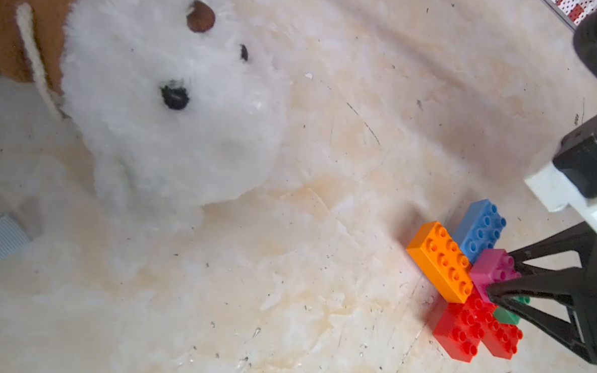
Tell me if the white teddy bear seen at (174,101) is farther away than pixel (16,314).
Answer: no
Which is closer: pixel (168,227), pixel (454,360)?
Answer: pixel (168,227)
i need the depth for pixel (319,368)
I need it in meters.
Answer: roughly 0.249 m
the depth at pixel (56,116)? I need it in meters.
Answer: roughly 0.198 m
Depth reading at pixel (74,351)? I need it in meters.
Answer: roughly 0.198 m
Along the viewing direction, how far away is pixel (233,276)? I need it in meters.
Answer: roughly 0.241 m
